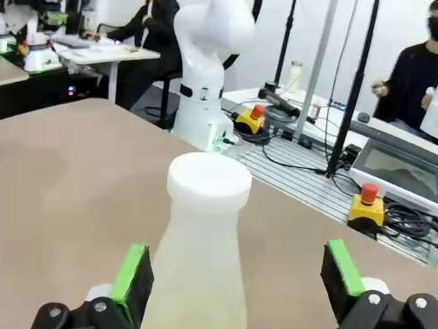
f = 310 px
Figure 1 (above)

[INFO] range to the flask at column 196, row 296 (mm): 196
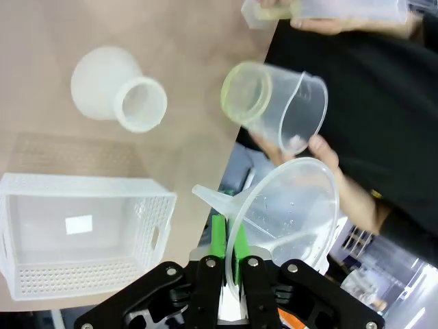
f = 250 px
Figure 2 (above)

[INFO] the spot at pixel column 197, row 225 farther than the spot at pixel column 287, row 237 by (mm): 395
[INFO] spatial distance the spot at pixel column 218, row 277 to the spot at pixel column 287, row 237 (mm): 105
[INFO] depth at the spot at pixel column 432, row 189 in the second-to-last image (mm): 785
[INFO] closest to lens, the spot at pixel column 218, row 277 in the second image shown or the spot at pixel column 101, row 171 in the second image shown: spot at pixel column 218, row 277 in the second image shown
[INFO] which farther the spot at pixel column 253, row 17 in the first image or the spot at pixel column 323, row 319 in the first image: spot at pixel column 253, row 17 in the first image
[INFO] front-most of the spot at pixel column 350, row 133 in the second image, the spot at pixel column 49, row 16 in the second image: spot at pixel column 49, row 16 in the second image
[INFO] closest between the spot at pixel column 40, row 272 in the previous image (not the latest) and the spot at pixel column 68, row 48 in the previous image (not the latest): spot at pixel column 40, row 272 in the previous image (not the latest)
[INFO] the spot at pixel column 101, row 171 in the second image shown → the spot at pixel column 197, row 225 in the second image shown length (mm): 281
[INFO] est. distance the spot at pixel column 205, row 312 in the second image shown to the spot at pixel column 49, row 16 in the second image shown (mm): 364
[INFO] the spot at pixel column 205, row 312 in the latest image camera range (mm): 75
